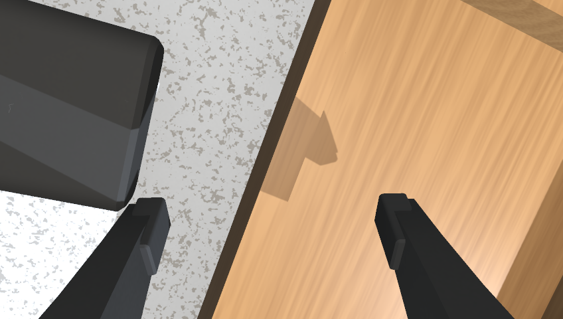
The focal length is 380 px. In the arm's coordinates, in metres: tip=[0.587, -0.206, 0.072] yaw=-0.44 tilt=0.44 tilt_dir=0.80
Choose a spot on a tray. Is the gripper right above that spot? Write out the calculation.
Tray: at (417, 133)
Going straight down, the gripper lands at: (266, 195)
Offset right in the image ≈ 0.041 m
Offset up in the image ≈ 0.016 m
Image right, in the arm's axes = (cos(yaw), sin(yaw)) = (cos(-0.44), sin(-0.44)) = (0.905, -0.426)
Image up, in the arm's axes = (-sin(yaw), cos(yaw)) = (0.426, 0.905)
Move = offset right · image right + offset up · image up = 0.041 · (0.905, -0.426) + 0.016 · (0.426, 0.905) = (0.044, -0.003) m
Target = tip + move = (0.587, -0.206) + (0.044, -0.003) = (0.631, -0.209) m
Length of the move = √(0.044² + (-0.003)²) = 0.044 m
Lined up (within 0.02 m)? 0.044 ≥ 0.02, so no
